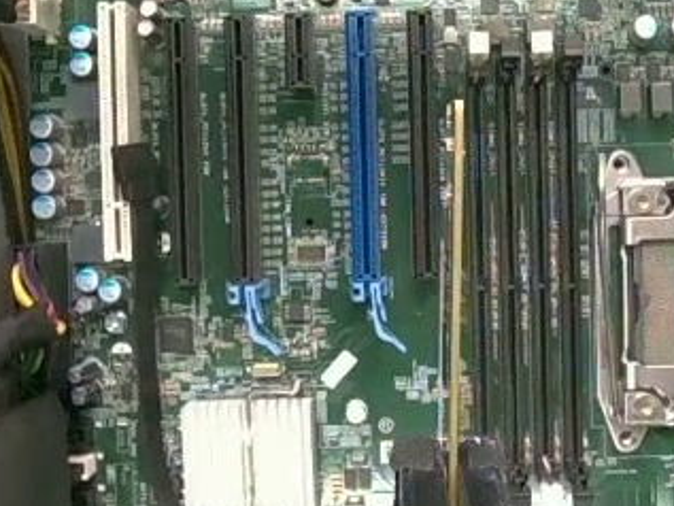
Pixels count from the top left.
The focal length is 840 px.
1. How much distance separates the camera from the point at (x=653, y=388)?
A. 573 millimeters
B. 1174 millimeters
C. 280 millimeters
C
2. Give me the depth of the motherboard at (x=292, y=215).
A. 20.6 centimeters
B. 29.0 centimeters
B
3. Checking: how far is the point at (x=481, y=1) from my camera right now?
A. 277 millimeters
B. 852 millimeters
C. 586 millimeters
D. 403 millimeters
A
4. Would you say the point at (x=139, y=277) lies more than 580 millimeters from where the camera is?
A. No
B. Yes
A
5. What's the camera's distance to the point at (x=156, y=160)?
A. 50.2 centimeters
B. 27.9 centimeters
B
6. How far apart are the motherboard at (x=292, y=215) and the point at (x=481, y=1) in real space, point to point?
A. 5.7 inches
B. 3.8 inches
B
